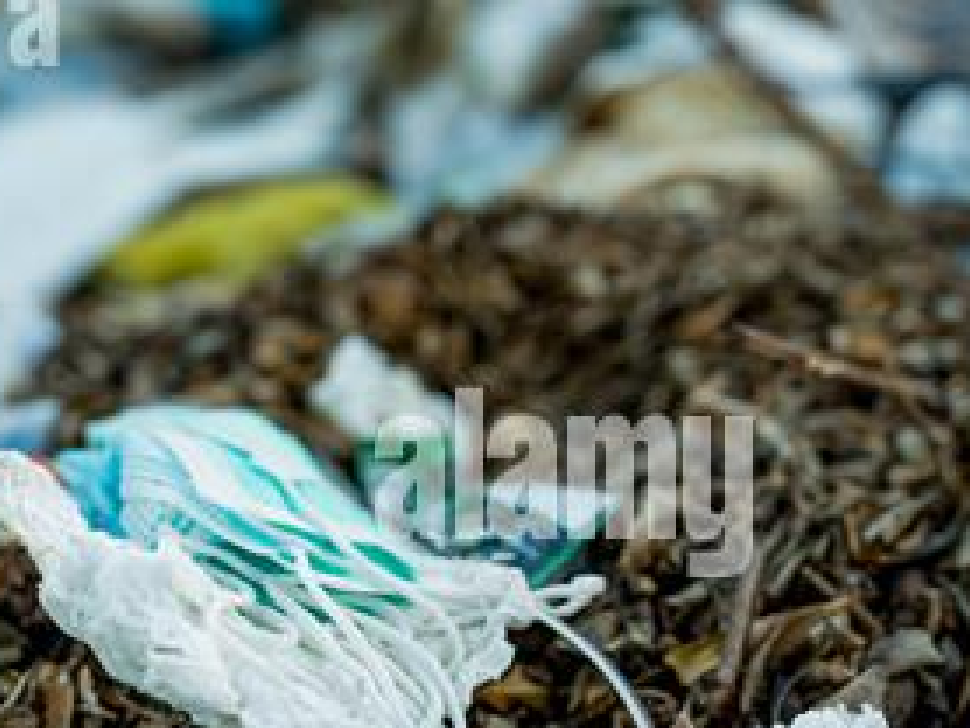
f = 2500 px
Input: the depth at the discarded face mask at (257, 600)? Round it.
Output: 0.65 m
